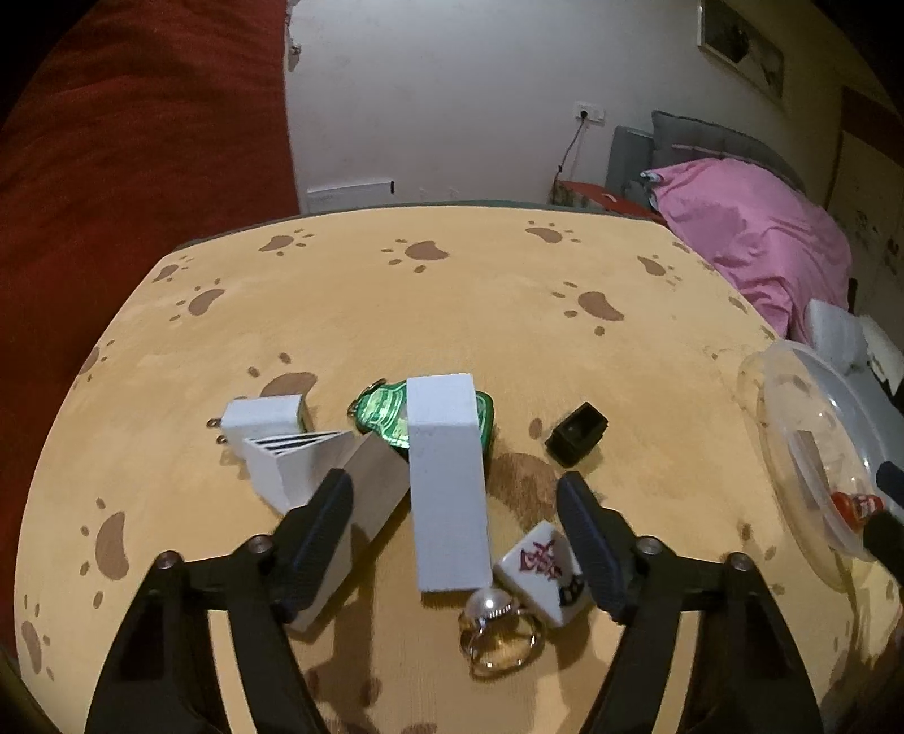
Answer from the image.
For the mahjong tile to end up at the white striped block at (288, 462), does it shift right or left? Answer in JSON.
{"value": "left"}

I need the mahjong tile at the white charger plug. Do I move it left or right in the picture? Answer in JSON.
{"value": "left"}

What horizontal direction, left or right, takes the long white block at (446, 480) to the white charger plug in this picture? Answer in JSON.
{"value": "left"}

